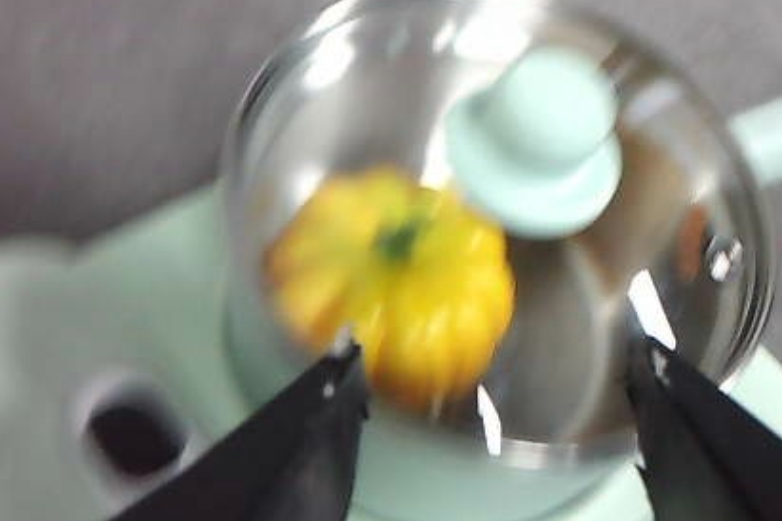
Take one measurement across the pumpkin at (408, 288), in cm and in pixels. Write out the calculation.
Real size: about 7.3 cm
Edges: (298, 213), (494, 347)
Size in the image = sqrt((494 - 298)^2 + (347 - 213)^2) = 237 px
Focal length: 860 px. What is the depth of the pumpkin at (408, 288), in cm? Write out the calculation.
Distance from the camera = focal length * real size / size in the image = 860 * 7.3 / 237 = 26.5 cm
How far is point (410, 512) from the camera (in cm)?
25.5
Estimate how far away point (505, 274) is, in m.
0.277
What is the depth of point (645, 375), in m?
0.110
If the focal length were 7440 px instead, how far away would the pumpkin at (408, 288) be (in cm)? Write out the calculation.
Distance from the camera = focal length * real size / size in the image = 7440 * 7.3 / 237 = 229.2 cm
